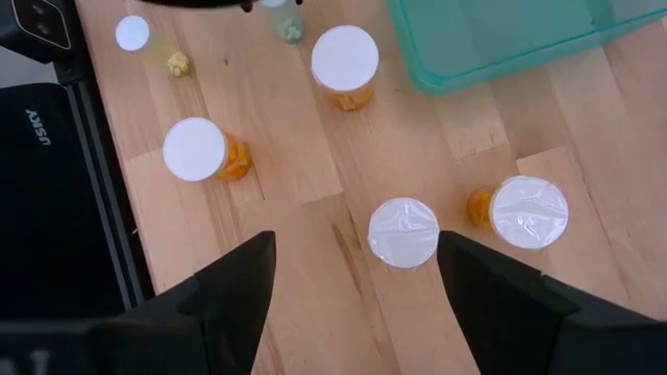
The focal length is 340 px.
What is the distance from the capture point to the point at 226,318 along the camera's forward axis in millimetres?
65

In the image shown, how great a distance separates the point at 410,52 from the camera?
257 millimetres

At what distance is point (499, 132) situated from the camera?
0.27 meters

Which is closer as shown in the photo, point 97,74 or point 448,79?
point 448,79

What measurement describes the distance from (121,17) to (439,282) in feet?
1.22

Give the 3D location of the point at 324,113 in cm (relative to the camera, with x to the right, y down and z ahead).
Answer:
(-0.8, -6.4, 28.6)

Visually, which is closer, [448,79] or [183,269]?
[448,79]

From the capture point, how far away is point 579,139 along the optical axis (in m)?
0.26

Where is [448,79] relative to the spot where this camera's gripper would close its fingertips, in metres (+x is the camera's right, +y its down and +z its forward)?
(0.065, -0.090, 0.109)

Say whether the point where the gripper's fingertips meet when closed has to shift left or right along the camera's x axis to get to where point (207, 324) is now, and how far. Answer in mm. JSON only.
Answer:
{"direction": "left", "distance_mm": 32}

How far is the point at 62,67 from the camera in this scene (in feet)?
1.00

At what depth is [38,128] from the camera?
31.2 centimetres

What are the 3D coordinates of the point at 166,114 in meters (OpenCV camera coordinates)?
(-0.151, -0.067, 0.301)

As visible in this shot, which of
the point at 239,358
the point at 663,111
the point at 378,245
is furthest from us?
the point at 663,111

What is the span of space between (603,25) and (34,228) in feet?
1.72

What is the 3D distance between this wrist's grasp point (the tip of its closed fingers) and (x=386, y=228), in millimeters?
104

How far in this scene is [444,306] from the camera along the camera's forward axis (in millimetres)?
269

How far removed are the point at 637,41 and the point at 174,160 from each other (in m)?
0.36

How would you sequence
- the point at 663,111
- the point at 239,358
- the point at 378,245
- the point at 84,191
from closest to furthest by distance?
the point at 239,358, the point at 378,245, the point at 663,111, the point at 84,191

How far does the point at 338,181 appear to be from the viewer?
282 millimetres

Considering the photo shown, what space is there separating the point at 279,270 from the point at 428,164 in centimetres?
15.3

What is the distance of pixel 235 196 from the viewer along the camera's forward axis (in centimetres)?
29.0

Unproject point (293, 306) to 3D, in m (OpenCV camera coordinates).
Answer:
(-0.034, 0.099, 0.281)

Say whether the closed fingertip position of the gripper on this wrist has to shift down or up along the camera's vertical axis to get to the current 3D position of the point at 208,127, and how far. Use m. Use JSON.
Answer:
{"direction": "up", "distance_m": 0.060}

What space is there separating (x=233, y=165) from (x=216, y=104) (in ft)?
0.25

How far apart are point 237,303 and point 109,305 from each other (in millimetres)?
302
